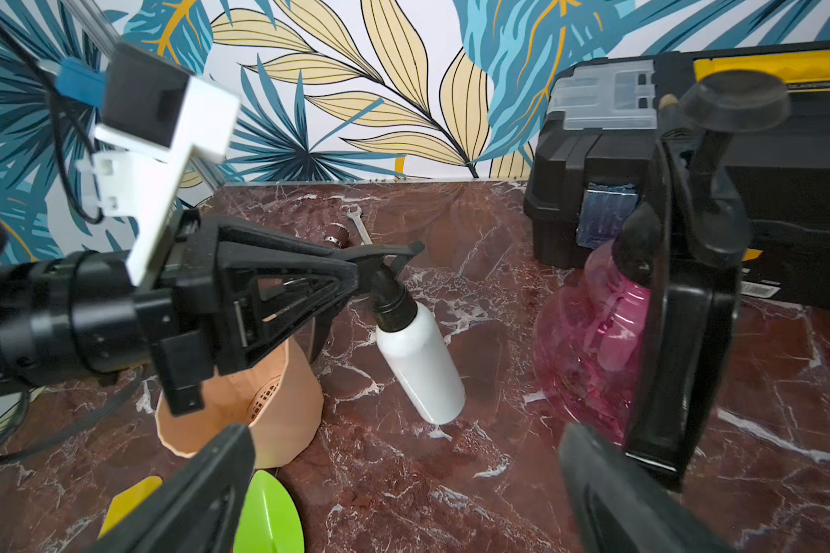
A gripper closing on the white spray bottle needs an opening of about 0.05 m.
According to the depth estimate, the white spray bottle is 0.26 m from the camera.
